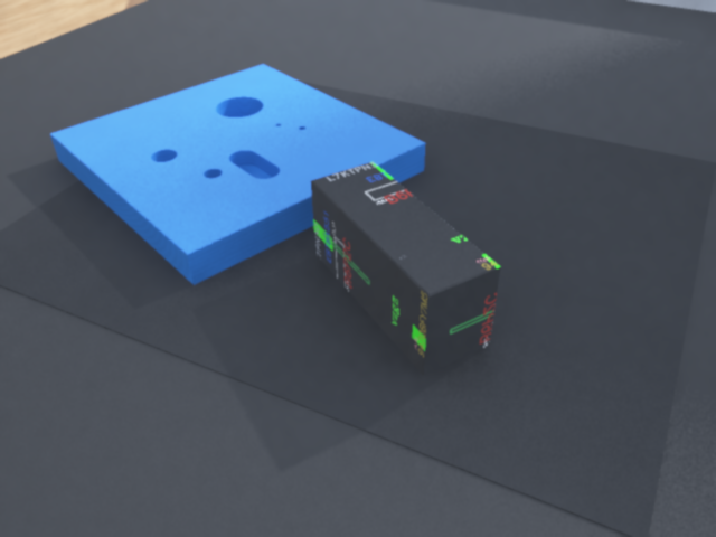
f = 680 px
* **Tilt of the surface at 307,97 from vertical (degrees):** 90°
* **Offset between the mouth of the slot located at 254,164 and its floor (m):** 0.012 m
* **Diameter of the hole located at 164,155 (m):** 0.019 m
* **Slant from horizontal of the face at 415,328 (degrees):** 90°
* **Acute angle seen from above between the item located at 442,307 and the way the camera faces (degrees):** 29°
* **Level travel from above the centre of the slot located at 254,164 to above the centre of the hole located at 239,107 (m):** 0.094 m
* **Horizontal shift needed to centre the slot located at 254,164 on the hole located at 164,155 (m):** 0.067 m
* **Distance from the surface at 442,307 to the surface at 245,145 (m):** 0.236 m
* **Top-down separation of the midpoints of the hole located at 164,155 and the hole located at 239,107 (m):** 0.089 m
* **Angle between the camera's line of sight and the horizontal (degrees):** 39°
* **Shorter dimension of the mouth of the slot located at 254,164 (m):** 0.020 m
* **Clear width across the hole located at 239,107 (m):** 0.038 m
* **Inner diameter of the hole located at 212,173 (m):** 0.013 m
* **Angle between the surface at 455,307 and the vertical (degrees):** 0°
